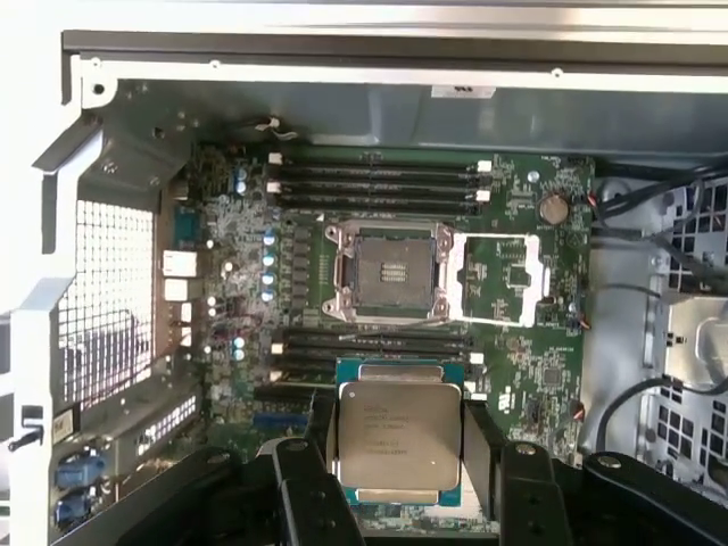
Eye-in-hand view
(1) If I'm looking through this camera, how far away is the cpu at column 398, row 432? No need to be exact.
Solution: About 6 inches
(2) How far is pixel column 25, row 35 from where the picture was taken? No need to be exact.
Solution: About 7 inches
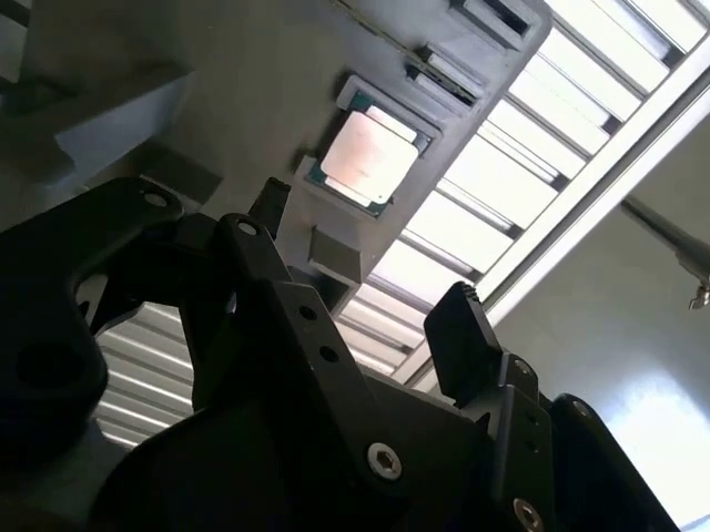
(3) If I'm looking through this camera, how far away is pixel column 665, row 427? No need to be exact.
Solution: About 58 inches
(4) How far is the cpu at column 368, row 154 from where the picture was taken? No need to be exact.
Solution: About 9 inches
